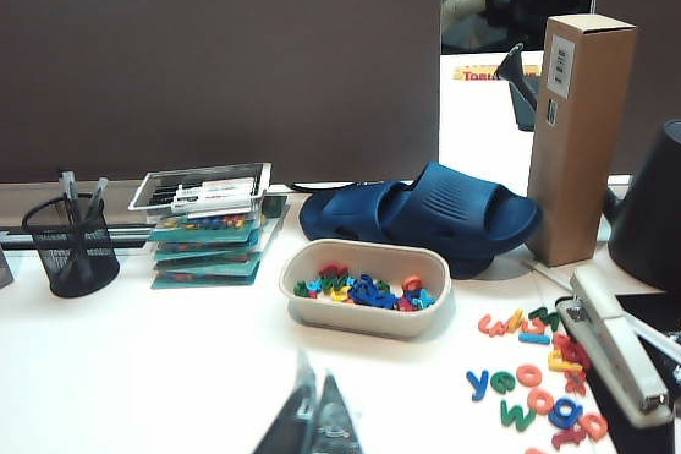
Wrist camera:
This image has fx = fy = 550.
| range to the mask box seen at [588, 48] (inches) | 22.0 |
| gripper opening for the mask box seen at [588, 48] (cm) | 8.7 |
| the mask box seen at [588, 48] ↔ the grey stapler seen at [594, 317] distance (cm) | 26.7 |
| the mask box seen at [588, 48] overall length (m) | 0.298 |
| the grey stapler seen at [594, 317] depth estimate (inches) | 21.7 |
